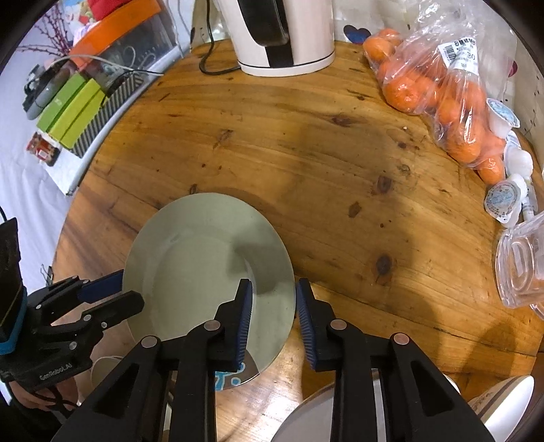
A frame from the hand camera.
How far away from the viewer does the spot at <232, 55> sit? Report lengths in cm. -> 26.3
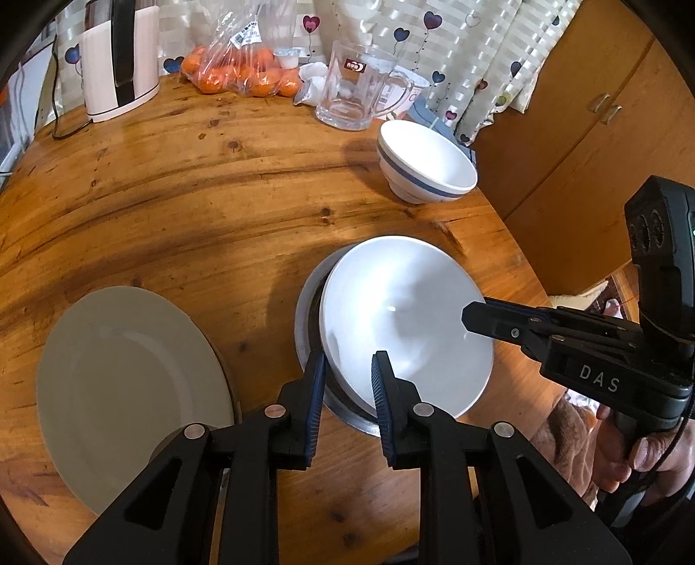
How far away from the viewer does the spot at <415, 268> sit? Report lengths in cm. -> 17.5
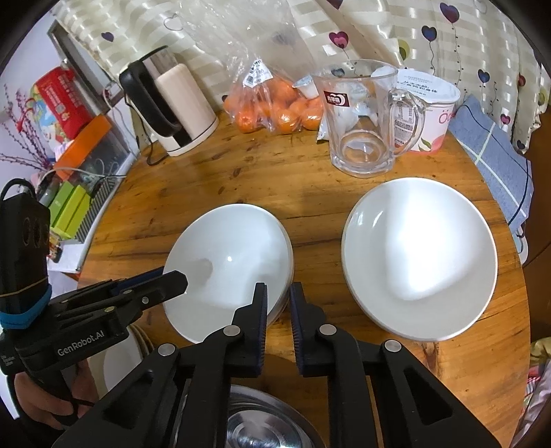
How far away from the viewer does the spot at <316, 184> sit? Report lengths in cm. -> 23.6
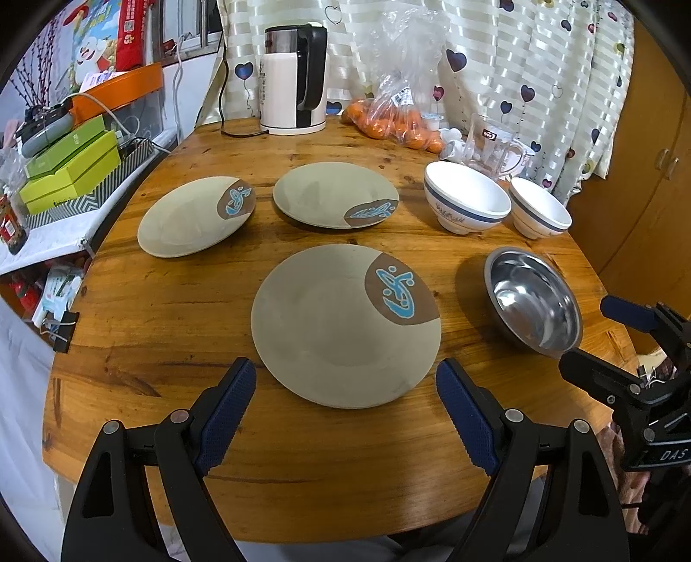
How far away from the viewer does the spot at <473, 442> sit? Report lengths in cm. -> 7.0
